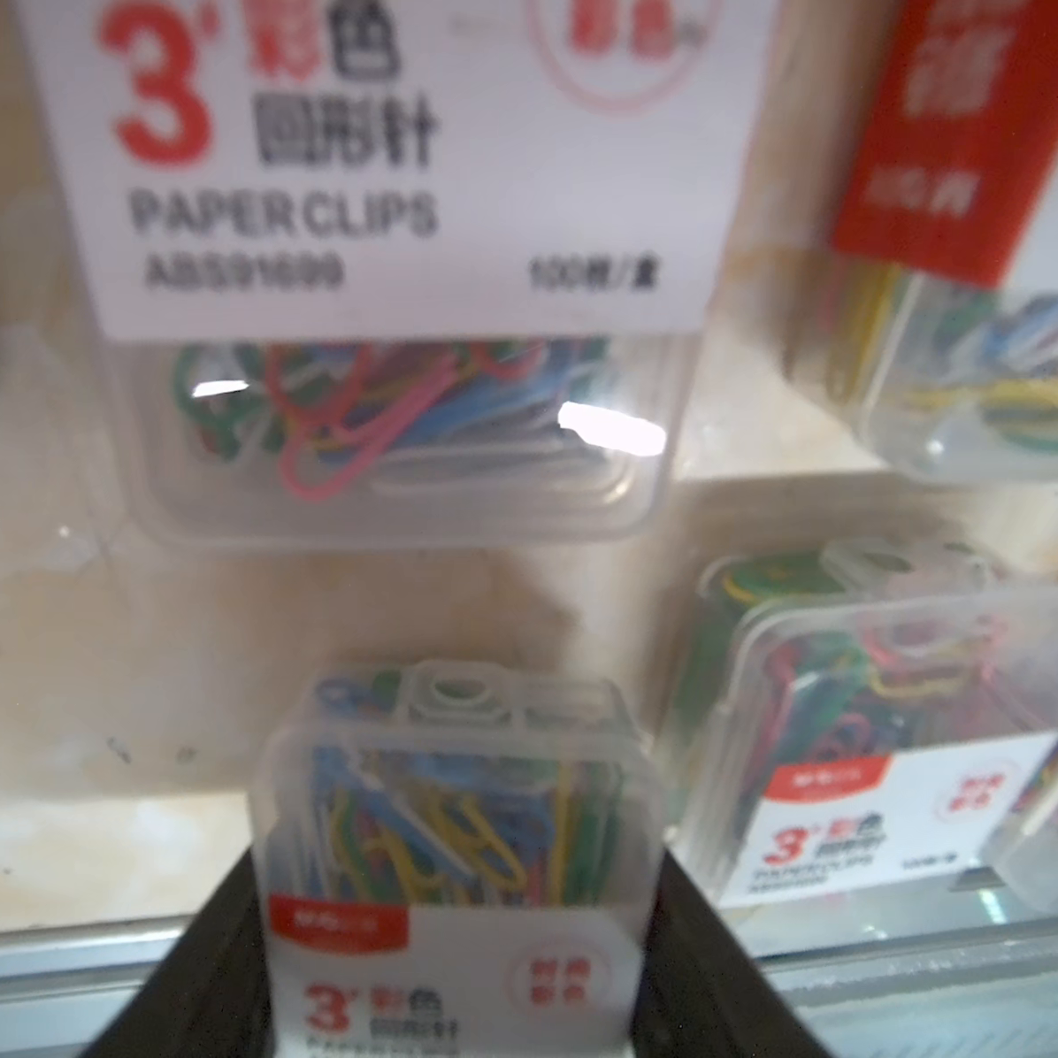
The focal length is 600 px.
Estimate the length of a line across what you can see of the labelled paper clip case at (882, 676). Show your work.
Real size ≈ 5.7 cm
Endpoints: (861, 538), (914, 878)
Size in pixels = √((914 − 861)² + (878 − 538)²) = 344 px
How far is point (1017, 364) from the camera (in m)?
0.061
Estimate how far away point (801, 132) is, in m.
0.066
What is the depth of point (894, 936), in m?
0.167
